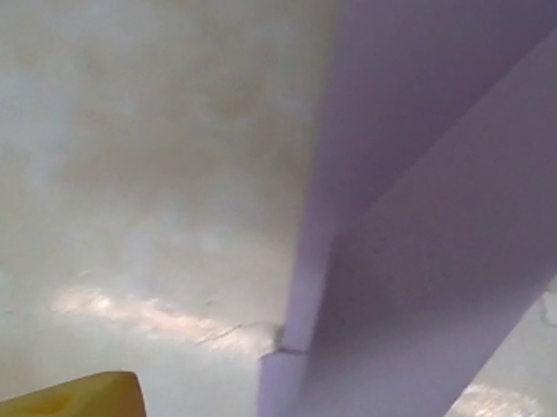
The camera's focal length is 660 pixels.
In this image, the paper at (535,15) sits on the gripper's right.
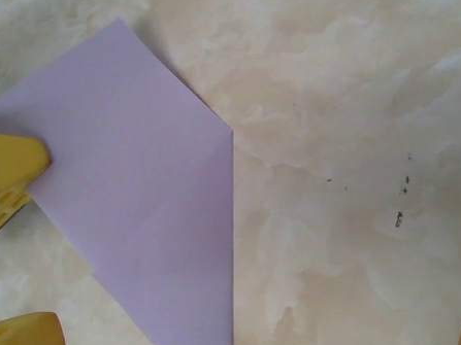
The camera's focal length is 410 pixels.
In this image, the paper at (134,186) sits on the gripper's left.
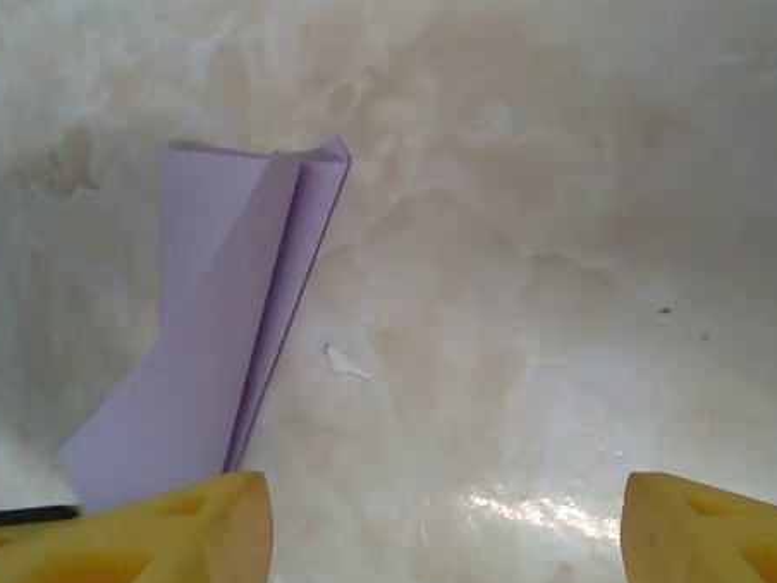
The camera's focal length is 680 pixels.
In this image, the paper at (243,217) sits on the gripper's left.
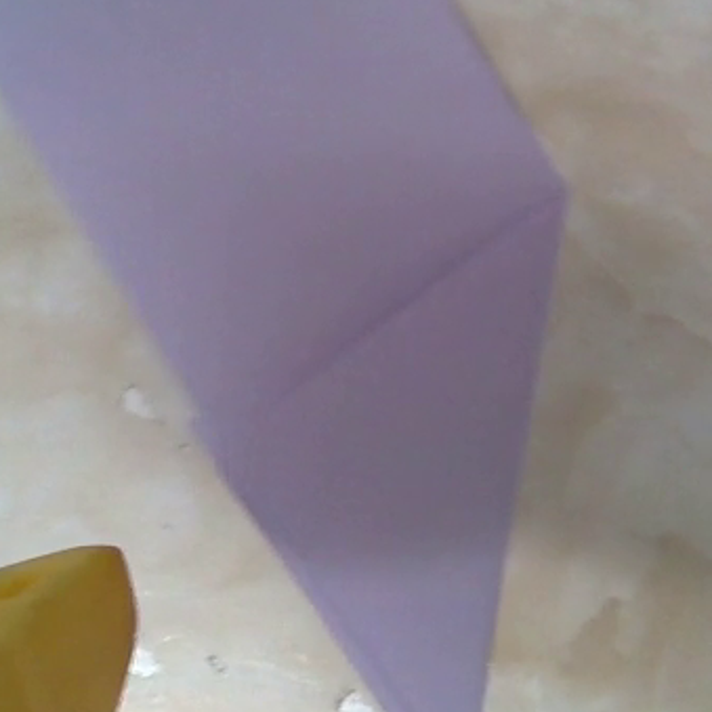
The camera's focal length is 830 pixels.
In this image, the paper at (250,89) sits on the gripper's left.
